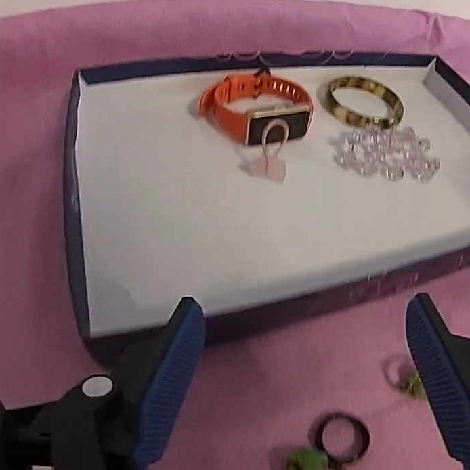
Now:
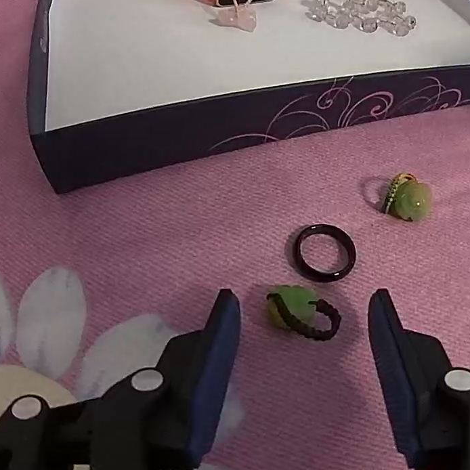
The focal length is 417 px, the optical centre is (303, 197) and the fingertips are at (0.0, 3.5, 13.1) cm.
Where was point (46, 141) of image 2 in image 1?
[98, 343]
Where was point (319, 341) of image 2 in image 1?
out of view
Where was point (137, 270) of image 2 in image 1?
[183, 449]
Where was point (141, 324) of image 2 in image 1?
out of view
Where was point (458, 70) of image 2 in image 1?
out of view
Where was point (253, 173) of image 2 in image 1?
[287, 355]
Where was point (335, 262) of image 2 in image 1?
[351, 446]
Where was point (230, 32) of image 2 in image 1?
[260, 184]
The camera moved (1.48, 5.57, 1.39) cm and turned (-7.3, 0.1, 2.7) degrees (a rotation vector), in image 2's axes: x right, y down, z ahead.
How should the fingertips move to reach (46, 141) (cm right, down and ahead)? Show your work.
Match in image 1: (98, 343)
Lens distortion: too large to triangulate
Depth by eye ≈ 11.9 cm
Right of the camera ≈ -8.6 cm
Down from the camera ≈ -1.9 cm
From the fingertips = (right, down, depth) − fingertips = (-8.6, -1.9, 11.9) − (0.0, 3.5, 13.1) = (-8.6, -5.4, -1.2) cm
If I closed now, would that point be between the fingertips? no
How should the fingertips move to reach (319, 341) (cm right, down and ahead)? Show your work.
Match in image 1: out of view, so can't triangulate
Depth by eye ≈ 12.5 cm
Right of the camera ≈ 0.5 cm
Down from the camera ≈ 4.5 cm
From the fingertips = (right, down, depth) − fingertips = (0.5, 4.5, 12.5) − (0.0, 3.5, 13.1) = (0.5, 1.0, -0.6) cm
If I closed now, would that point be between the fingertips? yes
